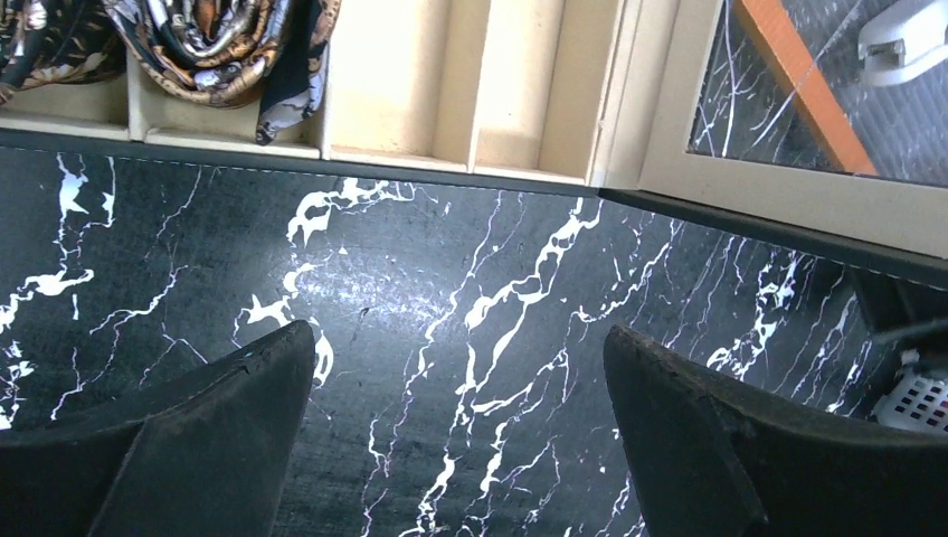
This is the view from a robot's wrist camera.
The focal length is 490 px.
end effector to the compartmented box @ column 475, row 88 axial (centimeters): 9.6
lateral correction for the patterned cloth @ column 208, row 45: left
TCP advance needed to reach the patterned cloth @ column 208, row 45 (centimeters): 7.0
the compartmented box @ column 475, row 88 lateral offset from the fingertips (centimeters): 0.6 to the right
